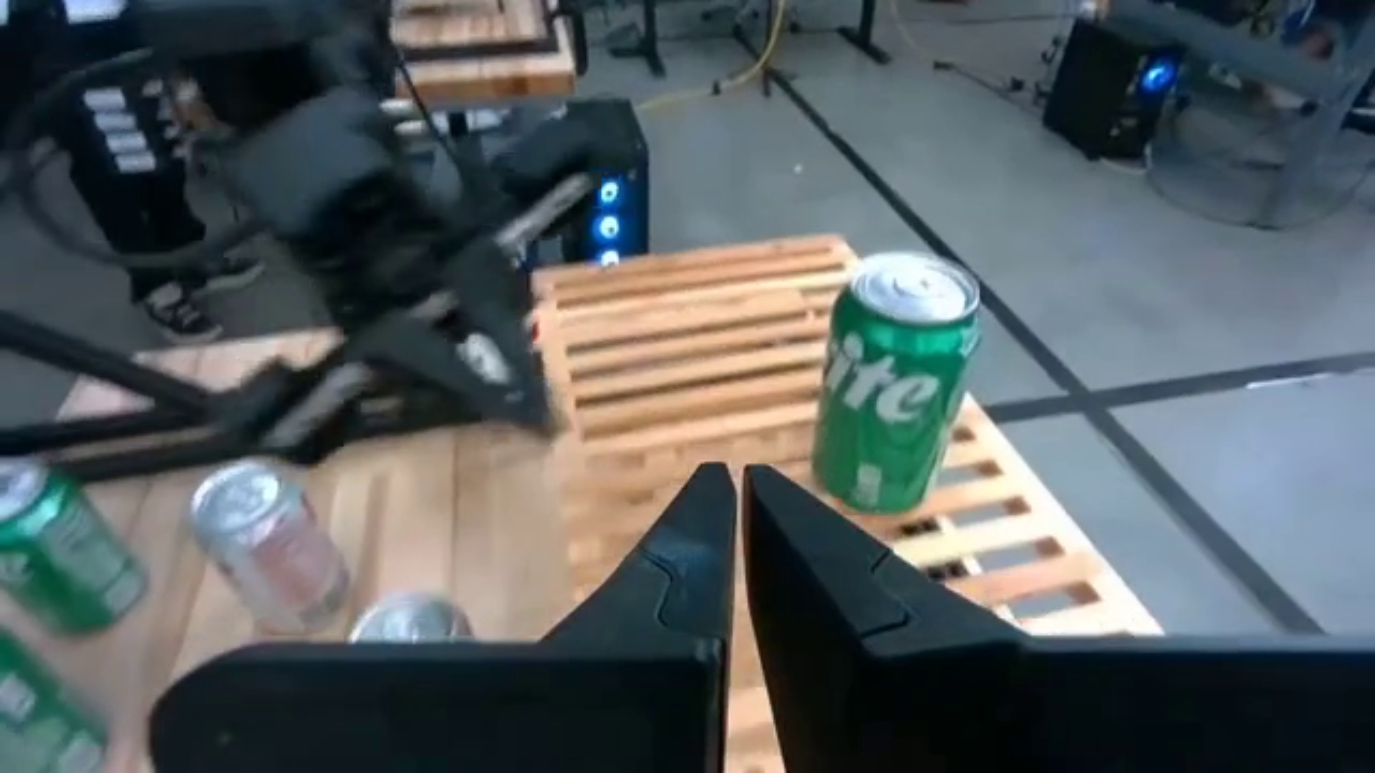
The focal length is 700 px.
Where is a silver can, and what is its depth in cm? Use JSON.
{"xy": [413, 619], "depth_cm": 36.8}
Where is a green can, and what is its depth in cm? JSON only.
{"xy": [905, 314], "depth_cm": 28.5}
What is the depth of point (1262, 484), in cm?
169.6
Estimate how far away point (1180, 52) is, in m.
2.896
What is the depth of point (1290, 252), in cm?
254.1
